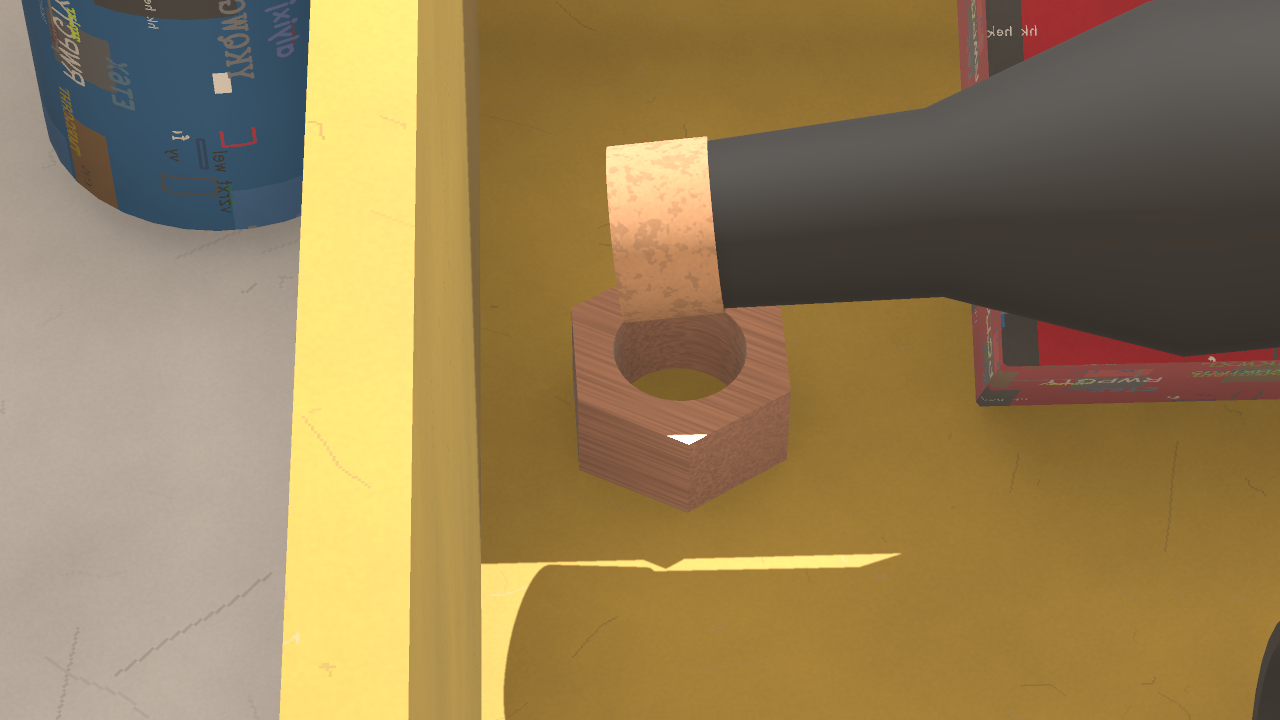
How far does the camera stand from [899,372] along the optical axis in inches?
24.49

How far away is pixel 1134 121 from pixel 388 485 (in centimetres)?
22.7

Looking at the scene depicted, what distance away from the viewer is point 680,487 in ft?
1.955

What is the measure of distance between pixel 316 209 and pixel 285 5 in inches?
9.87

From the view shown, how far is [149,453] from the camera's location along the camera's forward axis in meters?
0.616

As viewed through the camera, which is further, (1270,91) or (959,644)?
(959,644)

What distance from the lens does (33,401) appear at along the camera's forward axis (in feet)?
2.046

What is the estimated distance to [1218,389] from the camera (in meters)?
0.606

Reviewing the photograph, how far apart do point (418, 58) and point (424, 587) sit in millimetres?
61

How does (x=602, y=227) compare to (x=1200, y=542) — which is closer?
(x=1200, y=542)

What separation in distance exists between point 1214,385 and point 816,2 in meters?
0.124

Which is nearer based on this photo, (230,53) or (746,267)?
(746,267)

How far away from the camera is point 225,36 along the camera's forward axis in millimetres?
600

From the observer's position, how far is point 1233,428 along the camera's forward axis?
614 mm

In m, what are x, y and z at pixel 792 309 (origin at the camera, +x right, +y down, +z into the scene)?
(0.029, -0.010, 0.632)

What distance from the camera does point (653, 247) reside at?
1.780ft

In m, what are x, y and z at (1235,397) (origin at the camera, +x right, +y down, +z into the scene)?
(0.111, 0.007, 0.615)

